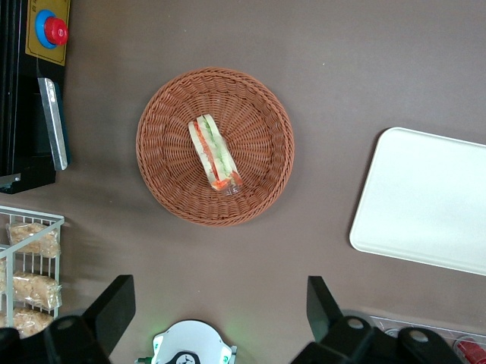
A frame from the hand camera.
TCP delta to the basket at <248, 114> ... 2.2 centimeters to the right, 12.1 centimeters up and 42.8 centimeters forward.
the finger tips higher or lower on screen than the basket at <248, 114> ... Lower.
